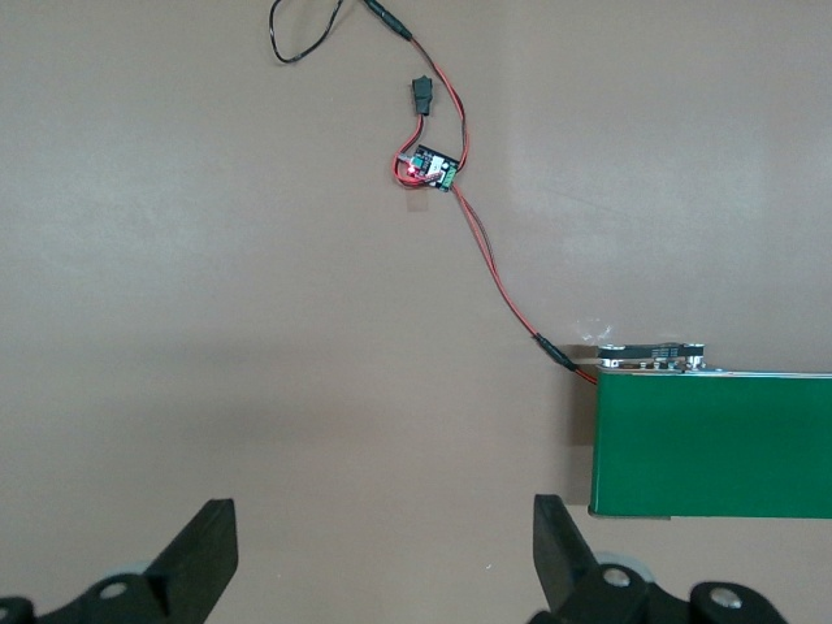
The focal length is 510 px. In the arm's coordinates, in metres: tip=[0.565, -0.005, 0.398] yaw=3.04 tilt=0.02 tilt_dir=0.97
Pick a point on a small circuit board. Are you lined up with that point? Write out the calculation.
Small circuit board: pixel (432, 165)
Spot straight below the gripper: (415, 333)
Gap right in the image: about 0.022 m
Gap up in the image: about 0.183 m
Image right, in the arm's axes = (cos(yaw), sin(yaw)) = (cos(3.04), sin(3.04)) = (-0.995, 0.101)
Image up, in the arm's axes = (-sin(yaw), cos(yaw)) = (-0.101, -0.995)
Move = gap right * image right + gap up * image up = 0.022 * (-0.995, 0.101) + 0.183 * (-0.101, -0.995) = (-0.040, -0.180) m
Target = tip + move = (0.565, -0.005) + (-0.040, -0.180) = (0.525, -0.185) m
Distance to move = sqrt((-0.040)^2 + (-0.180)^2) = 0.184 m
Lined up (within 0.02 m)? 0.184 >= 0.02, so no
